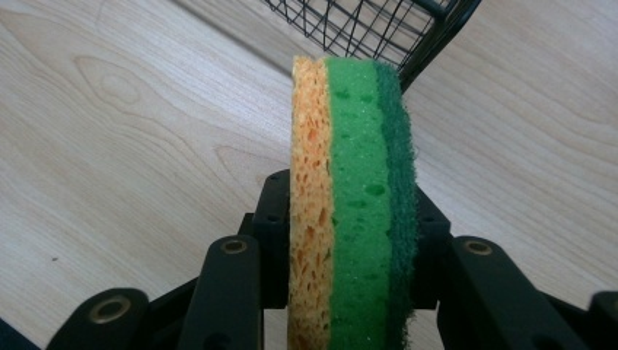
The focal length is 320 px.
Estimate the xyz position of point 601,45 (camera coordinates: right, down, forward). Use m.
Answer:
(0.167, -0.073, 0.180)

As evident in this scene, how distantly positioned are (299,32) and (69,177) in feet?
0.499

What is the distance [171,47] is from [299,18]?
0.249 feet

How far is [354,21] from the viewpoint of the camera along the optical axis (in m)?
0.164

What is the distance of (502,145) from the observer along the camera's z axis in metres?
0.174

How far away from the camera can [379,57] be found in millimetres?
178

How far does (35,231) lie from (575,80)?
1.020ft

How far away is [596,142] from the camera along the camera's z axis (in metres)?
0.174

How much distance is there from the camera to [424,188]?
17.1 cm

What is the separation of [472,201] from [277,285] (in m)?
0.134

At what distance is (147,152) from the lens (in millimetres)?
175

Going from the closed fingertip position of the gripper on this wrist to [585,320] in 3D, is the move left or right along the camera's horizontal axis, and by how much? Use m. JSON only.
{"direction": "right", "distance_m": 0.042}

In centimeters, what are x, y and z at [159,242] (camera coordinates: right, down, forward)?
(-8.0, 3.7, 17.0)

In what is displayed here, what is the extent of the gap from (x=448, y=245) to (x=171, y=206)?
0.145m

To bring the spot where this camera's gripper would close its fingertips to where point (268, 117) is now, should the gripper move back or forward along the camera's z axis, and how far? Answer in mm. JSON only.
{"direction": "forward", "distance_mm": 64}

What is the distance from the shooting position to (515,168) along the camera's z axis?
17.2cm

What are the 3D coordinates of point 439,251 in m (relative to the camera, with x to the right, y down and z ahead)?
(0.031, 0.018, 0.075)

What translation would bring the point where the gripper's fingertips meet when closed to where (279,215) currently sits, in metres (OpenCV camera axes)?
(-0.016, 0.004, -0.033)

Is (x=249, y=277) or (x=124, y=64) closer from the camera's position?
(x=249, y=277)

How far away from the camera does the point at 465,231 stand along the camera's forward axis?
16.9cm

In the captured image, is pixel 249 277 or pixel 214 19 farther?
pixel 214 19

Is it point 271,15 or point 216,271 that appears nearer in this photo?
point 216,271

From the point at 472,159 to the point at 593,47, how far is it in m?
0.097

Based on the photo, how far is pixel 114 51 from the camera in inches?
7.12

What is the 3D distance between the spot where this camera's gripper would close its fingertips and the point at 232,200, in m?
0.078
